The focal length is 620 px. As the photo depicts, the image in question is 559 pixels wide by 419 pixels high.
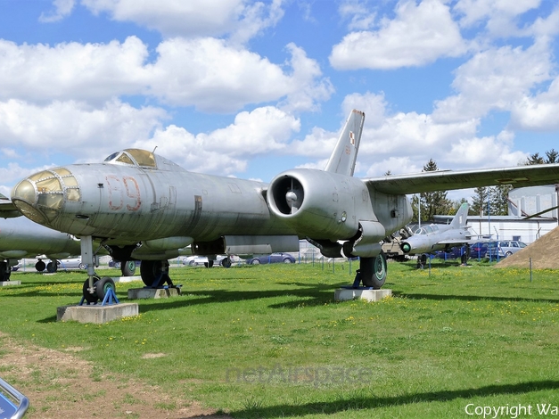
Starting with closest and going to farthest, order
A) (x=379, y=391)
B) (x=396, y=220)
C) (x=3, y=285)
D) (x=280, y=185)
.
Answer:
(x=379, y=391)
(x=280, y=185)
(x=396, y=220)
(x=3, y=285)

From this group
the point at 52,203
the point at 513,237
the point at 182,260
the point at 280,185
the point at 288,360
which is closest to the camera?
the point at 288,360

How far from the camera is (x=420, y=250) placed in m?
33.8

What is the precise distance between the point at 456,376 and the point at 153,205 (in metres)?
8.27

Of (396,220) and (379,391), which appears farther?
(396,220)

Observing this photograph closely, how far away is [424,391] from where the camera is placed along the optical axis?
6262 mm

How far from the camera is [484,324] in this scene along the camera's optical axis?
11.0 meters

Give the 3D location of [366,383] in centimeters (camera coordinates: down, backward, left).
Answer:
(191, -673, -96)

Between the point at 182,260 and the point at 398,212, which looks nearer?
the point at 398,212

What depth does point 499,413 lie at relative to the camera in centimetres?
536

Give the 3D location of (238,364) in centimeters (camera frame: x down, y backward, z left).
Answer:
(201, -807, 53)

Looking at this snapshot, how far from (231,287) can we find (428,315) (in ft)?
35.1

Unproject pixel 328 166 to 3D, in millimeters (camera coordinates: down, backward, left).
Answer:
(-1229, -17528, -1395)

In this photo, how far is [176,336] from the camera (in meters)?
10.5

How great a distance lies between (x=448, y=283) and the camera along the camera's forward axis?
21575 mm

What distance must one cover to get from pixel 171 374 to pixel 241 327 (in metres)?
3.84

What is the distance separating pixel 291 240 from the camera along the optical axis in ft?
57.4

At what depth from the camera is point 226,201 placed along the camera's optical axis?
50.8 ft

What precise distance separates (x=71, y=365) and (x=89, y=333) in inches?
107

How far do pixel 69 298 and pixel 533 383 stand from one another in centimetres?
1528

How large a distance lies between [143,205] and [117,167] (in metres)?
1.00

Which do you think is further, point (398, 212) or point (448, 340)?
point (398, 212)

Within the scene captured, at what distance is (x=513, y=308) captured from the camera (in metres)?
12.9
